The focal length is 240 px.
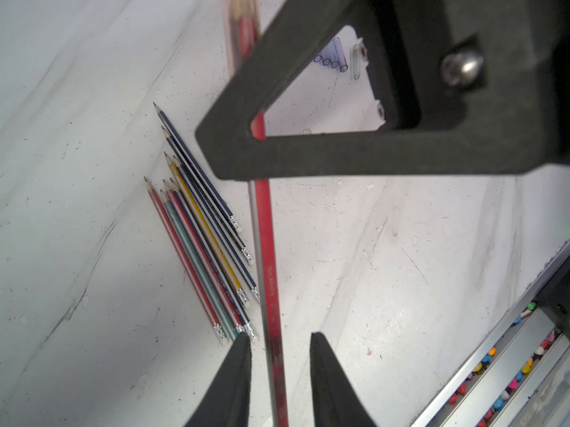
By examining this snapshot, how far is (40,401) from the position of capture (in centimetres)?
21.4

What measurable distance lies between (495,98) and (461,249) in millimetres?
277

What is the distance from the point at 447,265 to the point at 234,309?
23.2 centimetres

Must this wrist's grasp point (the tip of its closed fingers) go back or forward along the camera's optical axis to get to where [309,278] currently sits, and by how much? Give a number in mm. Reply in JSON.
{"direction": "forward", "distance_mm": 156}

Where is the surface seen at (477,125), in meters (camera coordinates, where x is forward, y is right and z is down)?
(0.050, 0.040, -0.017)

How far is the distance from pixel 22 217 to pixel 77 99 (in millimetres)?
143

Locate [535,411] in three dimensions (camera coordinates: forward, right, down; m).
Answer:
(0.233, 0.240, 0.178)

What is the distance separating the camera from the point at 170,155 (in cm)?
27.8

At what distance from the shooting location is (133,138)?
0.922 feet

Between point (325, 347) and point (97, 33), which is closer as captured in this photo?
point (325, 347)

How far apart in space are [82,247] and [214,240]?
0.445 feet

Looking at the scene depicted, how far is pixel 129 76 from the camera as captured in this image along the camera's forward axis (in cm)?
30.2

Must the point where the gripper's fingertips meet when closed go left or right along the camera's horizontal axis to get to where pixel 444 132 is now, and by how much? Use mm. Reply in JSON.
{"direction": "right", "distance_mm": 35}

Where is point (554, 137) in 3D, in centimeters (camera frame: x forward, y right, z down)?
(4.7, 5.3, -1.4)

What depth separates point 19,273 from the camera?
0.24m

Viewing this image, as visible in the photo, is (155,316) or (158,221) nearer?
(155,316)

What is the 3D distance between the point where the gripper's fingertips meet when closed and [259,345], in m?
0.16

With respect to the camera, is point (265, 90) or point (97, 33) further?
point (97, 33)

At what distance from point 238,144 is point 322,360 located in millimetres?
68

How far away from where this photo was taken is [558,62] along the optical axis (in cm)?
4.4

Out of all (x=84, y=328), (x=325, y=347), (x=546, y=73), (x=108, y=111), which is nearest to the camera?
(x=546, y=73)

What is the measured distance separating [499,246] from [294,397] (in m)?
0.27

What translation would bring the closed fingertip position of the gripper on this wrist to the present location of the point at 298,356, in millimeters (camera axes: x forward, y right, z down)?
(137, 13, 80)

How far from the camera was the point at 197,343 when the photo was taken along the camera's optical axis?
0.759 ft

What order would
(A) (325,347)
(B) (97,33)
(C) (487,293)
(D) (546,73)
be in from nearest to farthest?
(D) (546,73), (A) (325,347), (C) (487,293), (B) (97,33)

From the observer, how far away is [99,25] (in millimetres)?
319

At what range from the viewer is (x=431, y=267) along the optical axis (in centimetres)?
26.2
